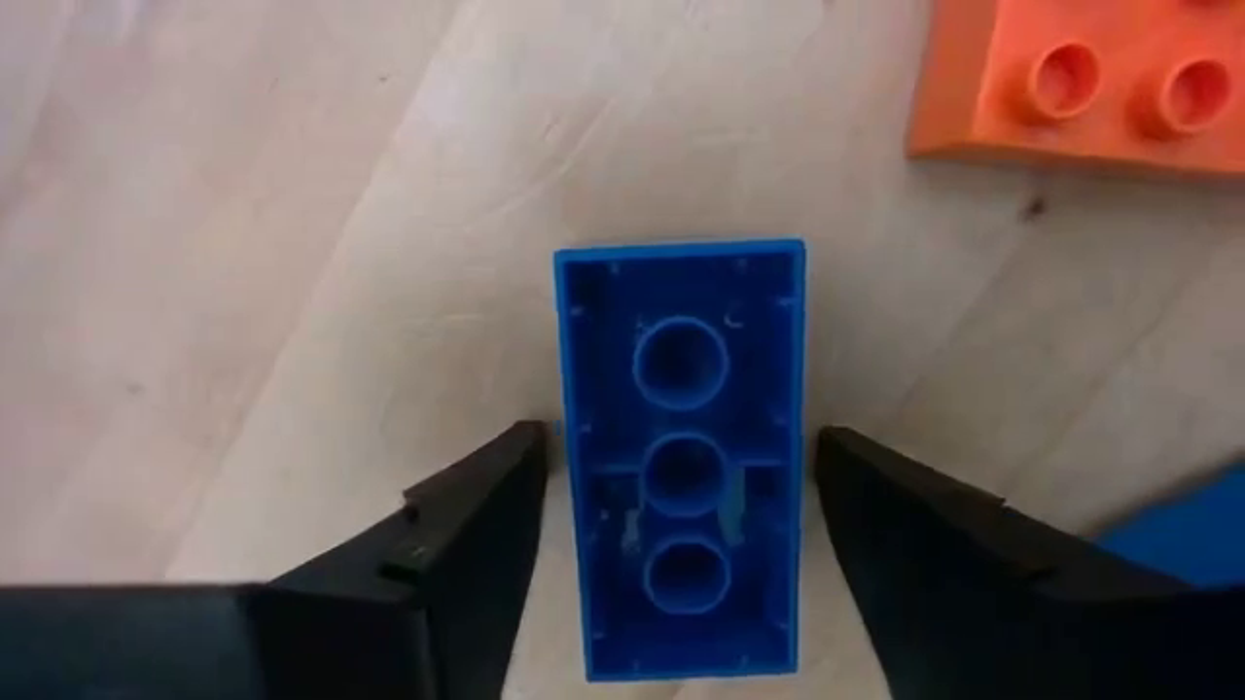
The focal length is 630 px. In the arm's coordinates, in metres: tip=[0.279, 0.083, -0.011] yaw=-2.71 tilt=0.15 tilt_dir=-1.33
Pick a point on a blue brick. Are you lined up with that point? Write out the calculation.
Blue brick: at (679, 457)
Spot straight below the gripper: (685, 465)
Offset right in the image ≈ -0.003 m
Offset up in the image ≈ 0.006 m
Image right, in the arm's axes = (cos(yaw), sin(yaw)) = (cos(-2.71), sin(-2.71)) = (-0.908, -0.418)
Image up, in the arm's axes = (-sin(yaw), cos(yaw)) = (0.418, -0.908)
Move = offset right × image right + offset up × image up = -0.003 × (-0.908, -0.418) + 0.006 × (0.418, -0.908) = (0.005, -0.004) m
Goal = tip + move = (0.279, 0.083) + (0.005, -0.004) = (0.284, 0.079) m
Length of the move = √(0.005² + (-0.004)²) = 0.006 m
Lined up (within 0.02 m)? 0.006 < 0.02, so yes
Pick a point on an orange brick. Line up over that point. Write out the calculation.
Orange brick: at (1109, 78)
Spot straight below the gripper: (685, 465)
Offset right in the image ≈ 0.048 m
Offset up in the image ≈ 0.058 m
Image right, in the arm's axes = (cos(yaw), sin(yaw)) = (cos(-2.71), sin(-2.71)) = (-0.908, -0.418)
Image up, in the arm's axes = (-sin(yaw), cos(yaw)) = (0.418, -0.908)
Move = offset right × image right + offset up × image up = 0.048 × (-0.908, -0.418) + 0.058 × (0.418, -0.908) = (-0.019, -0.073) m
Goal = tip + move = (0.279, 0.083) + (-0.019, -0.073) = (0.260, 0.010) m
Length of the move = √((-0.019)² + (-0.073)²) = 0.075 m
Already lined up (within 0.02 m)? 0.075 ≥ 0.02, so no
